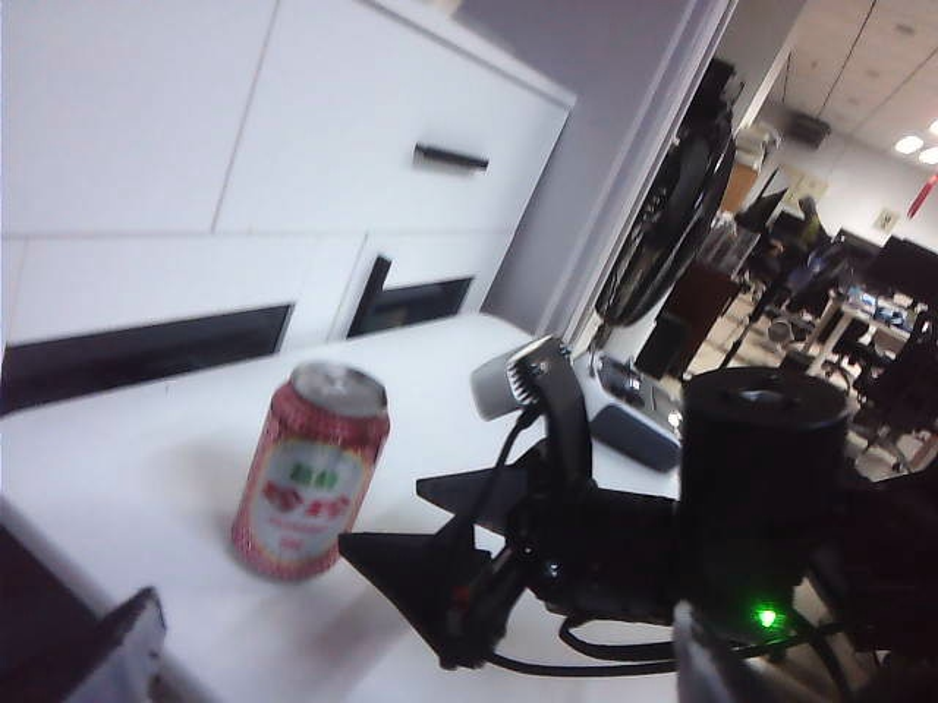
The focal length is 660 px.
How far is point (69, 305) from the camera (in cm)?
41.1
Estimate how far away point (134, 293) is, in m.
0.45
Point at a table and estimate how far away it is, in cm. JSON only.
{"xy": [131, 482], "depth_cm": 39.3}
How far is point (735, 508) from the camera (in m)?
0.25
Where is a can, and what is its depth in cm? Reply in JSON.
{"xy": [311, 470], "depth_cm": 33.5}
